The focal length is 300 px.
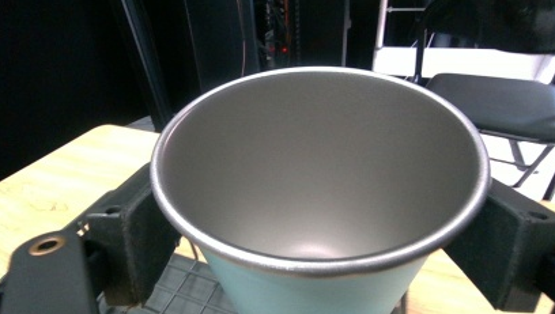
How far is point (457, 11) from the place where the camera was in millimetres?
753

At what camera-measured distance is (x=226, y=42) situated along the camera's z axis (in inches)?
55.36

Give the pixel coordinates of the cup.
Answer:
[320, 199]

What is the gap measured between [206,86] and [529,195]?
1520 mm

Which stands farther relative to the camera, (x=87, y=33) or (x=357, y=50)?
(x=357, y=50)

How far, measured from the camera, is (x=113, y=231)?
62mm

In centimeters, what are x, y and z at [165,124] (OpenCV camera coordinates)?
(-57.8, -16.8, 151.5)

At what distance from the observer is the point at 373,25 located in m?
1.554

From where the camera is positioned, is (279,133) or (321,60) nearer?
(279,133)

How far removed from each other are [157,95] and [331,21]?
3.538ft

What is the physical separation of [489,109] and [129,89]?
1435 millimetres

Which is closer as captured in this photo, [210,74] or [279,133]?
[279,133]

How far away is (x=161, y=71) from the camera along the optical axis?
1423 millimetres

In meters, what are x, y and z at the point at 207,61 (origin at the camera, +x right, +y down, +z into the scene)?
(-0.354, -0.482, 1.491)

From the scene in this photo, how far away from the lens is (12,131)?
0.995 m

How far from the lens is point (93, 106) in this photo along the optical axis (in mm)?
1247

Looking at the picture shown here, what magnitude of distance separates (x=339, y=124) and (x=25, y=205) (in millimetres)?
463

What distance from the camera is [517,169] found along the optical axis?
1269mm
